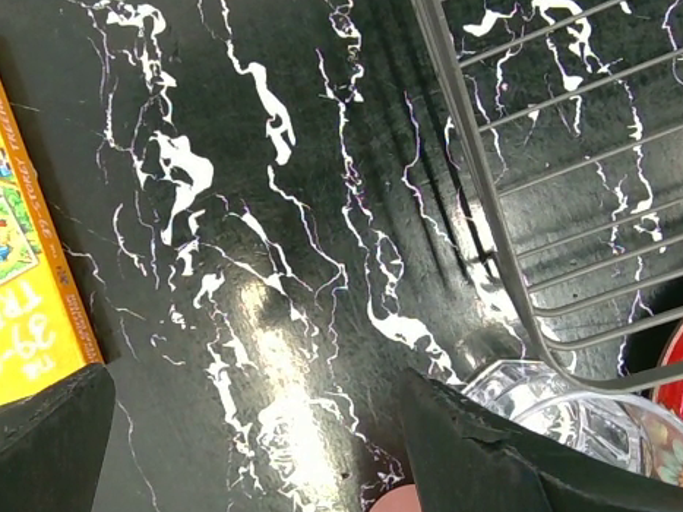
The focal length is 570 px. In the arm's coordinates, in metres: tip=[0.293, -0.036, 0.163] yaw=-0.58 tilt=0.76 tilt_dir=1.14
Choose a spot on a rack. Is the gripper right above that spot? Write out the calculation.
Rack: at (531, 296)
Going straight down, the gripper lands at: (302, 306)
Gap right in the image ≈ 0.114 m
Gap up in the image ≈ 0.009 m
Image right, in the arm's axes = (cos(yaw), sin(yaw)) = (cos(-0.58), sin(-0.58)) = (0.836, -0.548)
Image up, in the arm's axes = (-sin(yaw), cos(yaw)) = (0.548, 0.836)
Move = gap right × image right + gap up × image up = 0.114 × (0.836, -0.548) + 0.009 × (0.548, 0.836) = (0.100, -0.055) m
New position = tip + move = (0.293, -0.036) + (0.100, -0.055) = (0.393, -0.091) m
Distance to move = √(0.100² + (-0.055)²) = 0.114 m
Lined up (within 0.02 m)? 0.114 ≥ 0.02, so no
